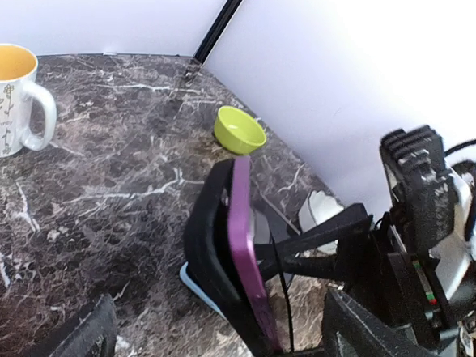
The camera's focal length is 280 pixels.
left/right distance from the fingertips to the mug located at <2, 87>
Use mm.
215 millimetres to the left
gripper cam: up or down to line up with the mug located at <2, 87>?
up
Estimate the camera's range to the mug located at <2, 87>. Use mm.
215 millimetres
